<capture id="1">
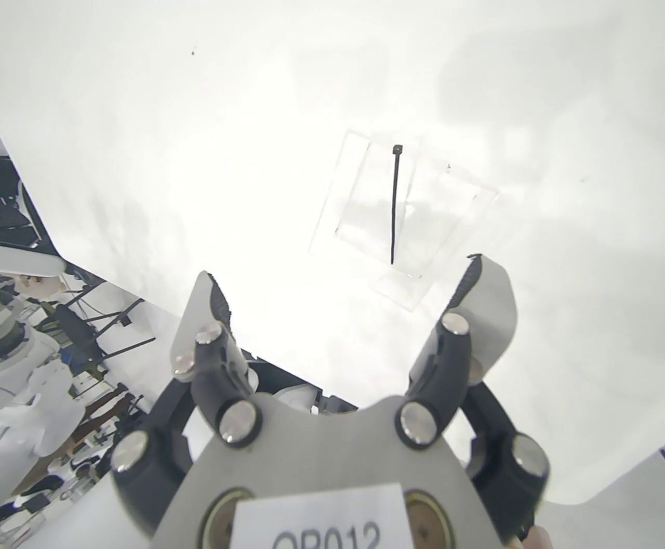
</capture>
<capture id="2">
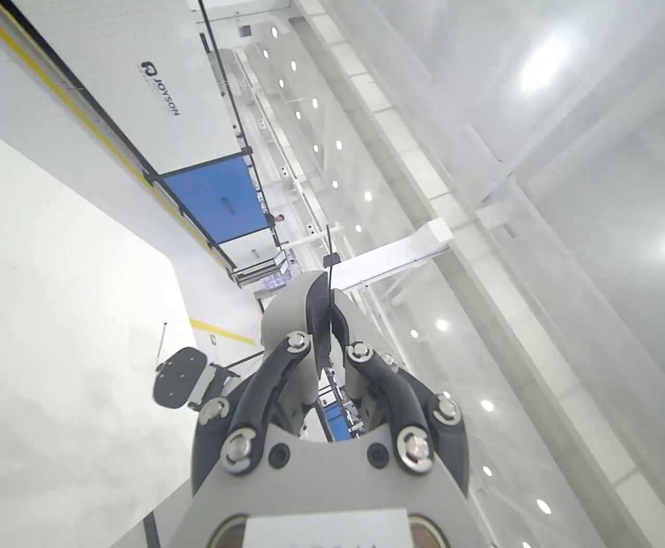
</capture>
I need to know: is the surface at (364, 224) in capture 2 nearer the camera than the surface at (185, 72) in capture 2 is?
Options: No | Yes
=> No
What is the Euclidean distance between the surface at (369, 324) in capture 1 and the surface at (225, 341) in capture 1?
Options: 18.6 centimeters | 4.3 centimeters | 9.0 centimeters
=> 18.6 centimeters
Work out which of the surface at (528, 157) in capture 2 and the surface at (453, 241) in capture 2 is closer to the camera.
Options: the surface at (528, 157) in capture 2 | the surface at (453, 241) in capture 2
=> the surface at (528, 157) in capture 2
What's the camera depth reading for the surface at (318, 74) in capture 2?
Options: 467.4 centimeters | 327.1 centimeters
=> 467.4 centimeters
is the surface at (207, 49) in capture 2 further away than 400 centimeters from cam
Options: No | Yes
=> No
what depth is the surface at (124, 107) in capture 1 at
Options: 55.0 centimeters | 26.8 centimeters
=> 26.8 centimeters
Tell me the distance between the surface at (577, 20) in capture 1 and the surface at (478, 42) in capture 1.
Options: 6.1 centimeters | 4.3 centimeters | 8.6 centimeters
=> 4.3 centimeters
